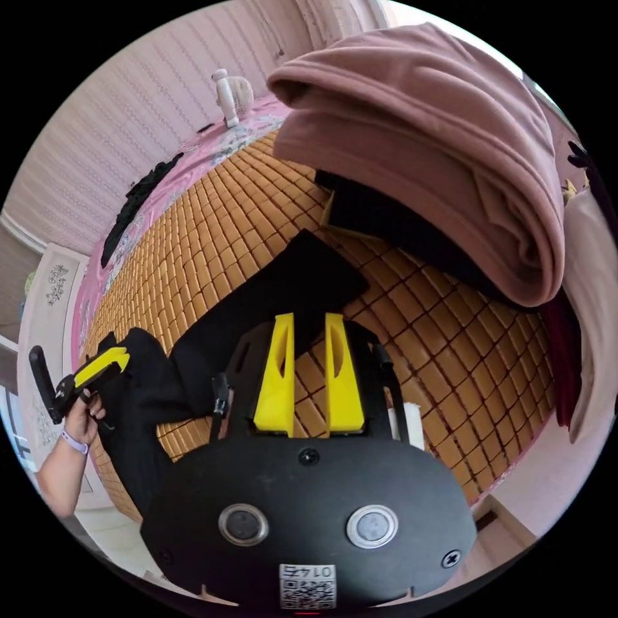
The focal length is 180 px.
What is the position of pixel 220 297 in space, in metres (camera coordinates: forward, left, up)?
(0.254, 0.136, 0.026)

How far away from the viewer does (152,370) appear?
248 millimetres

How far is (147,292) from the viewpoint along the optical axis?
0.325 metres

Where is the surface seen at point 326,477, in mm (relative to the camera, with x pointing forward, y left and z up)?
(38, -4, -45)

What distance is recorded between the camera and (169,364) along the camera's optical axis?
0.250 metres

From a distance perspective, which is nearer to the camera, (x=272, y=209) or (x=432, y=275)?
(x=432, y=275)

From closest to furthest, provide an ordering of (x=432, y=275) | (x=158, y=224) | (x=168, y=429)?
(x=432, y=275)
(x=168, y=429)
(x=158, y=224)

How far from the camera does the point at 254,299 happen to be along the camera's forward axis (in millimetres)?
233

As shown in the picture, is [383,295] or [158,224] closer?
[383,295]

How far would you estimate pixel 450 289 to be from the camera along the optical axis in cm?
17.4

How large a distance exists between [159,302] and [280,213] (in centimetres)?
30.5

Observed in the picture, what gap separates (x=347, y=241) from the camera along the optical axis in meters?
0.221

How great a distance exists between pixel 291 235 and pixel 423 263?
0.602 feet

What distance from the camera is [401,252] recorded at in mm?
199

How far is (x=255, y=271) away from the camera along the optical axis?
24.7 centimetres

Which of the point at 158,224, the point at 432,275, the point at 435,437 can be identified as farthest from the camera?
the point at 158,224

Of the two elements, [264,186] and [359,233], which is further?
[264,186]

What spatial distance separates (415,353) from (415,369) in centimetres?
1.6

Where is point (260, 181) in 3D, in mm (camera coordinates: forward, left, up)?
(307, 103, 274)

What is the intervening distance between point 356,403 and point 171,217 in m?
0.614

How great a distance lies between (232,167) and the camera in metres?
0.369

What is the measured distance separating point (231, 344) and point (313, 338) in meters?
0.113

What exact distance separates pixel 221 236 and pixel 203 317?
0.153 m
